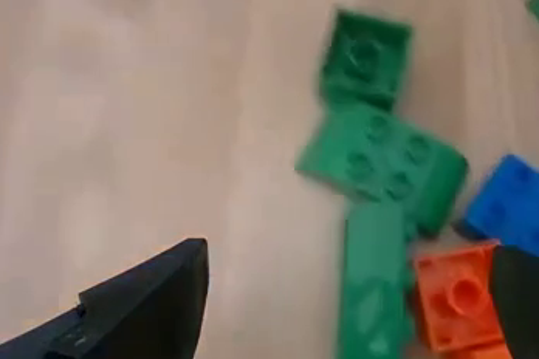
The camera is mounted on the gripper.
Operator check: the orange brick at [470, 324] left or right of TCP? right
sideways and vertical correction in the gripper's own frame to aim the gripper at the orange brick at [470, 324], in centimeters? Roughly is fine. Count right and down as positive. (4, 5)
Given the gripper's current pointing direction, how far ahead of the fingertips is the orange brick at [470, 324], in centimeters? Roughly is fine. 5
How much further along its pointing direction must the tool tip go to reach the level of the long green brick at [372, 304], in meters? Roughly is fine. 0.04
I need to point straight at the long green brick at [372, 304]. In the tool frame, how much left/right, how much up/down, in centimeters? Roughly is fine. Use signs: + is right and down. (1, 4)
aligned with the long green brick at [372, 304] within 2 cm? No
